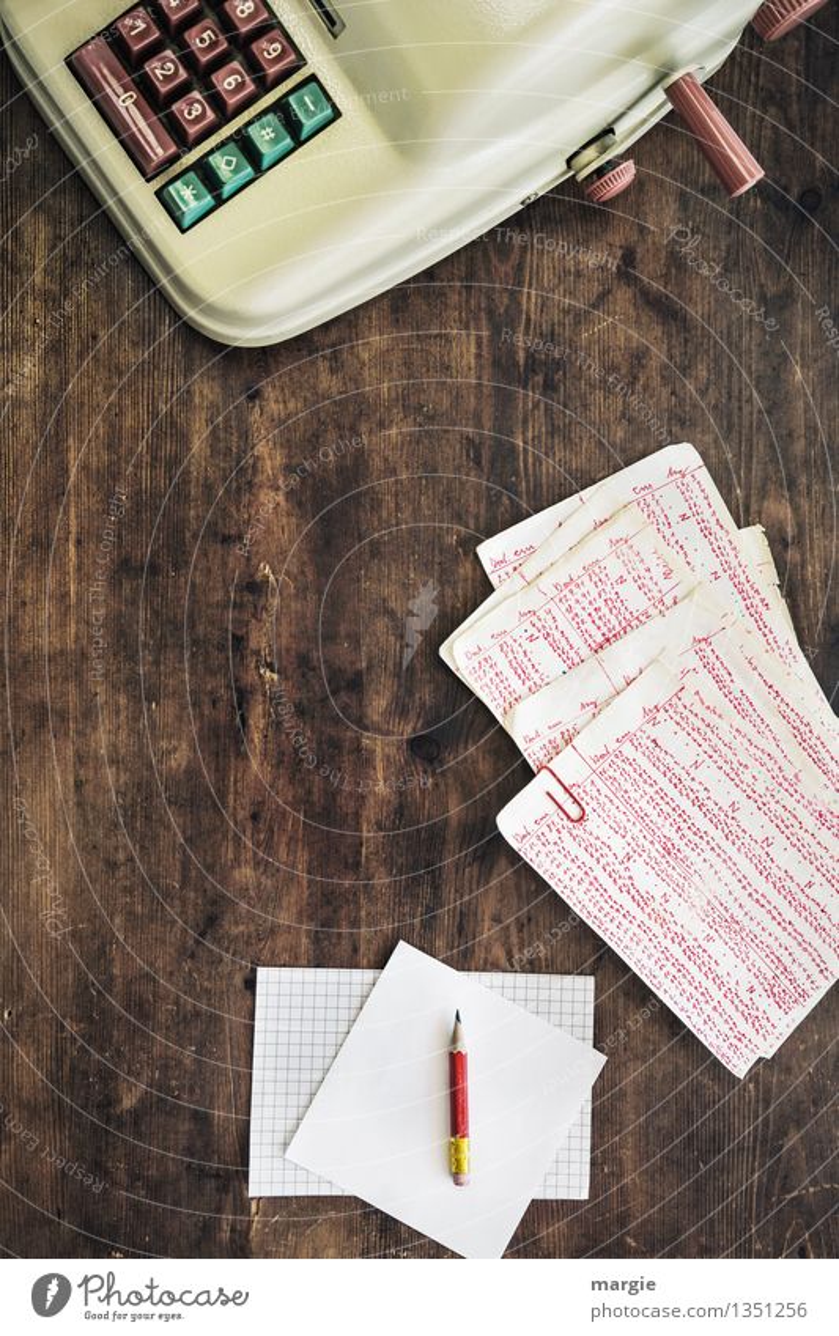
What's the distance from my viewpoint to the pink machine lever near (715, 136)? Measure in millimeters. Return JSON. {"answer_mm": 709}
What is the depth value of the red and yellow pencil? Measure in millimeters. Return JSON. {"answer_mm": 783}
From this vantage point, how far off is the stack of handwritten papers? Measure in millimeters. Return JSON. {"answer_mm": 798}
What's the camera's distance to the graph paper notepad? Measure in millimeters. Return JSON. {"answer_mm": 786}
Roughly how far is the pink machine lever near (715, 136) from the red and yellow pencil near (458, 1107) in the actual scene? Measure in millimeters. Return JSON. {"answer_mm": 406}
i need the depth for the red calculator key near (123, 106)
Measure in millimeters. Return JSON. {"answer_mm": 702}
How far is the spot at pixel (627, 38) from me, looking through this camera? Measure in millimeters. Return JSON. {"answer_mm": 673}
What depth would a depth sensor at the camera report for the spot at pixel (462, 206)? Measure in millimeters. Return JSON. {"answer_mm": 718}
